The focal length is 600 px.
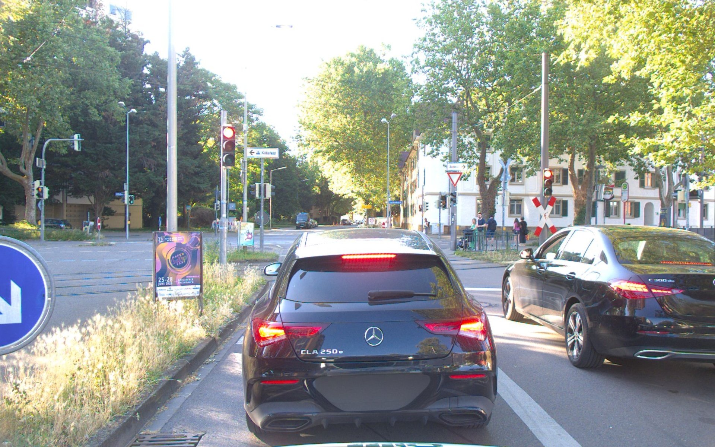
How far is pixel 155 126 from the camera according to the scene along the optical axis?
58143 millimetres

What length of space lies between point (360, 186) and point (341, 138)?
268 inches

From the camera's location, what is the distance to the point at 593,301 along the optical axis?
19.3 ft

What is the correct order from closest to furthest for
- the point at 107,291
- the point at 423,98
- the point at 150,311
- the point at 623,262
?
1. the point at 623,262
2. the point at 150,311
3. the point at 107,291
4. the point at 423,98

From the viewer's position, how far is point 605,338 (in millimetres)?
5703

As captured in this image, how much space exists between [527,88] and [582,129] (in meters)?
4.70

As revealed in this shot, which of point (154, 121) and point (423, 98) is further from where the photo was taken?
point (154, 121)

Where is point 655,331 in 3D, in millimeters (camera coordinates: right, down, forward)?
(2570, 935, 5283)

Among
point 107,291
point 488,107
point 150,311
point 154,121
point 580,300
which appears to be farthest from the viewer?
point 154,121

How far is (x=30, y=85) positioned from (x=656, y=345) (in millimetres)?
40538

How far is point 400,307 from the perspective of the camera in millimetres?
3719

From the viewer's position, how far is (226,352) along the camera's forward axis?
7147 mm

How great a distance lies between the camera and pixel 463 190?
58.5 meters

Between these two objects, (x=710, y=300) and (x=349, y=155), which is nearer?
(x=710, y=300)

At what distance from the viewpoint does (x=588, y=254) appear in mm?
6602

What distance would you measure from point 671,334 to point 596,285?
0.89 metres

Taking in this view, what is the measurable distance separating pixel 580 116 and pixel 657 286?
36.9 m

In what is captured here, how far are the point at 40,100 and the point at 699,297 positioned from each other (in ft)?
132

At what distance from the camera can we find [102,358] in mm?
5305

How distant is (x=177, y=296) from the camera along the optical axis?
26.8ft

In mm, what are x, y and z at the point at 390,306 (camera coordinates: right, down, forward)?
(169, 514, 3731)

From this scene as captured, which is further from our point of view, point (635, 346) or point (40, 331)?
point (635, 346)

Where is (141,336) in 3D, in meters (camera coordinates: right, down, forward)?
(-2.39, 1.20, 6.46)
